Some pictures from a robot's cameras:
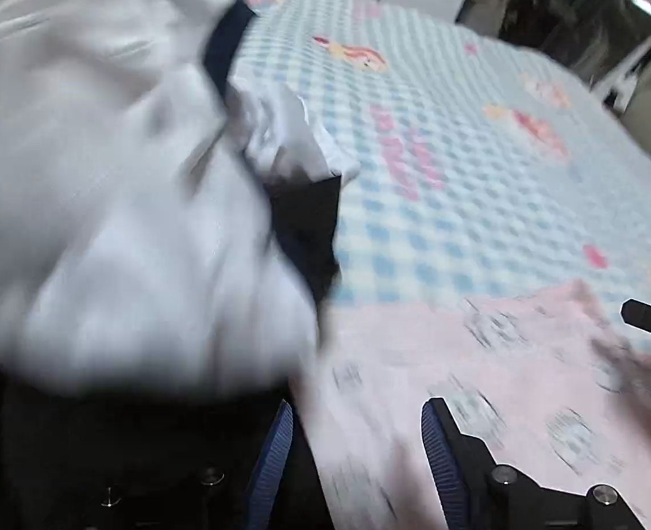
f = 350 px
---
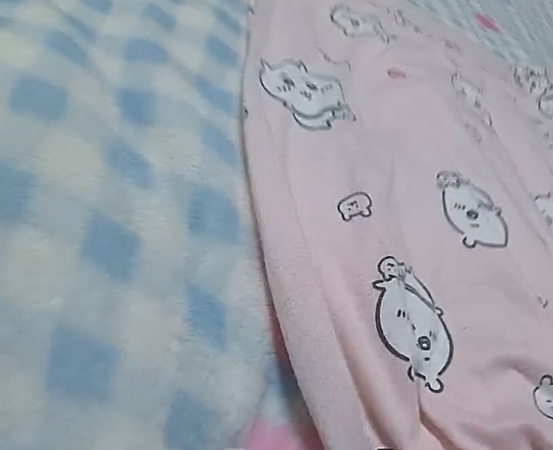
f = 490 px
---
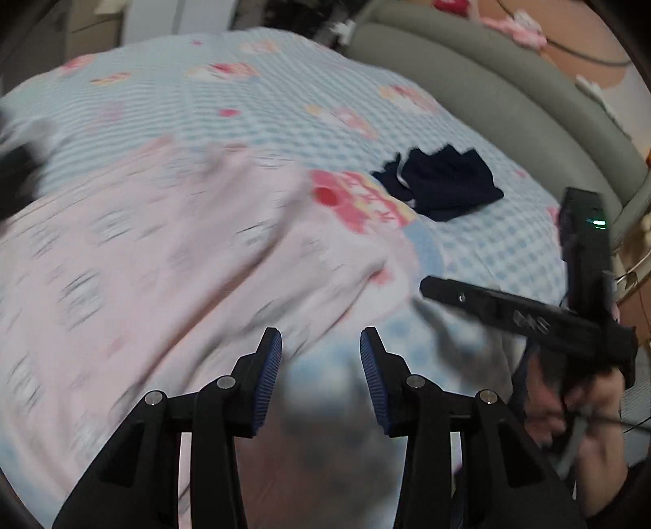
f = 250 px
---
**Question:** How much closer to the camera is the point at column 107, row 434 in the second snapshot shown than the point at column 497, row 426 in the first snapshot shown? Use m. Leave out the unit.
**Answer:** 0.061

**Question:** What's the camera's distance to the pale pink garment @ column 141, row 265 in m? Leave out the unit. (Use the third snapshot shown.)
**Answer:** 0.146

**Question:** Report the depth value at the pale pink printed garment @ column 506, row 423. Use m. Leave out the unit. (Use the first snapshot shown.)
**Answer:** 0.151

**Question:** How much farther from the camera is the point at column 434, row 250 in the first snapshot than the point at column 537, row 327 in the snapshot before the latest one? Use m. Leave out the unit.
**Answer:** 0.057

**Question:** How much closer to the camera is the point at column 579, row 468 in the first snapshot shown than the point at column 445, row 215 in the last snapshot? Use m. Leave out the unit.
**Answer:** 0.183

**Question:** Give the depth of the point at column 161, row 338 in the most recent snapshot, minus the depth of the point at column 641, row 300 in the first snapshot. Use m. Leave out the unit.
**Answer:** -0.153

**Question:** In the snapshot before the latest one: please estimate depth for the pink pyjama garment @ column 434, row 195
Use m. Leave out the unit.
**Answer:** 0.187

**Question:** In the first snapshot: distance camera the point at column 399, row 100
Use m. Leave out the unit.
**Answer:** 0.388

